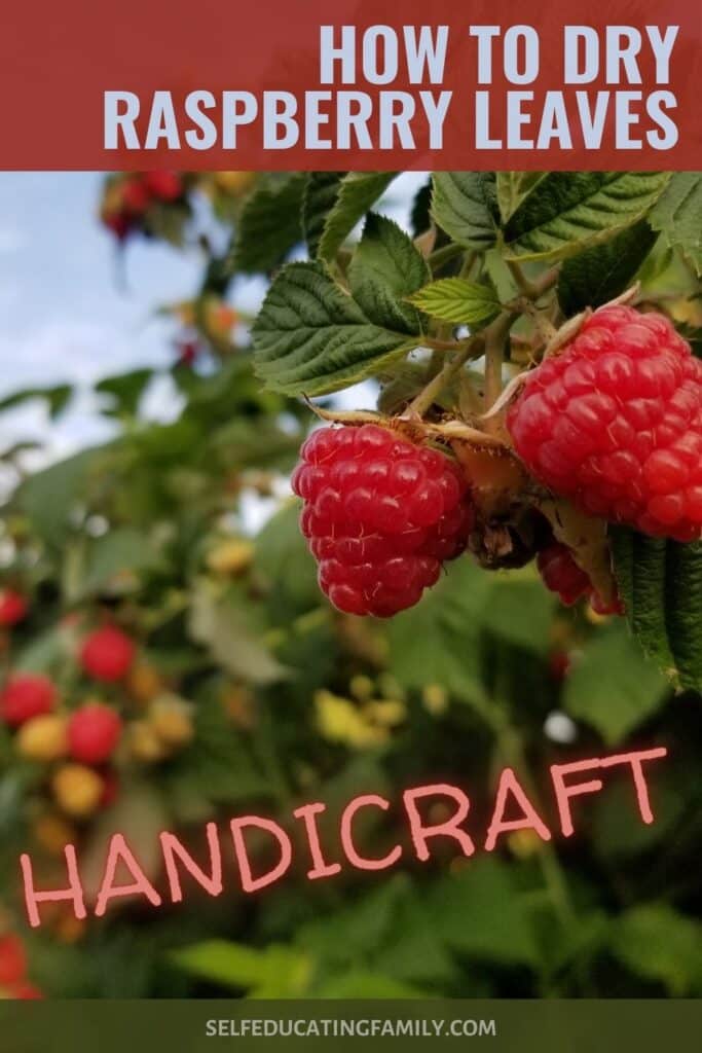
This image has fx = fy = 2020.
- In this picture, how far from the camera is the raspberry stem at 445,375?
A. 9.2 in
B. 19.1 in
- A
- Does the spot at 650,203 sit beyond the 5 in mark from the camera?
A. No
B. Yes
- B
- Camera-to-green raspberry leaf at 318,336 range?
A. 9.5 in
B. 4.3 in
- A
- For the log: distance between the ripe red raspberry at 379,515 and the raspberry stem at 445,375?
A. 0.7 in
B. 0.3 in
C. 1.5 in
- A
